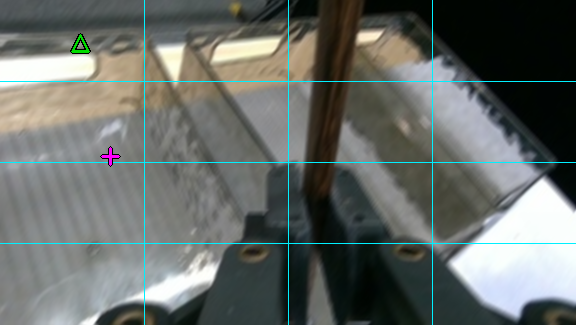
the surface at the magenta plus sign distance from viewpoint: 29 centimeters
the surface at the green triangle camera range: 25 centimeters
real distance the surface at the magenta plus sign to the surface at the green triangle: 9 centimeters
